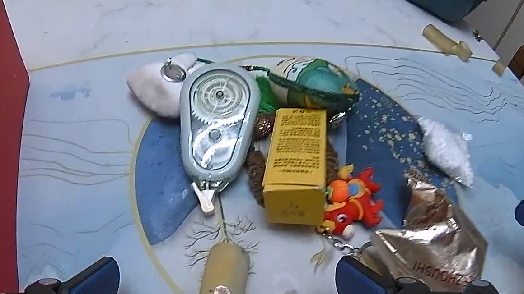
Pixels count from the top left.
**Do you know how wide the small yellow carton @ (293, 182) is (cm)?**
Best guess: 3.1 centimeters.

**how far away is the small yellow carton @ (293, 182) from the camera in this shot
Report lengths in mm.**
That's 163 millimeters.

